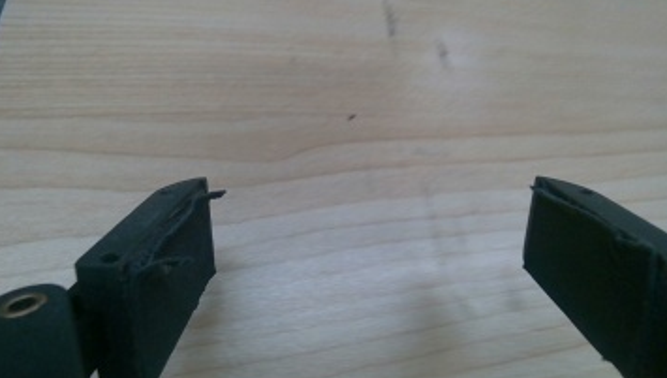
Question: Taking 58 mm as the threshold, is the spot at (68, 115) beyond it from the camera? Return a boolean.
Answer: true

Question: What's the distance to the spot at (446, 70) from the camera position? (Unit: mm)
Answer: 169 mm

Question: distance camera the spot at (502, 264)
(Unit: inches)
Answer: 5.3 in

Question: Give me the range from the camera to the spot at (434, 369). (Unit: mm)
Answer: 116 mm

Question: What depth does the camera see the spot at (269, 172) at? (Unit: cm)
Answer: 13.5 cm

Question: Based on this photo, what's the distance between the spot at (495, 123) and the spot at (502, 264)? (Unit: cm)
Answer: 5.7 cm

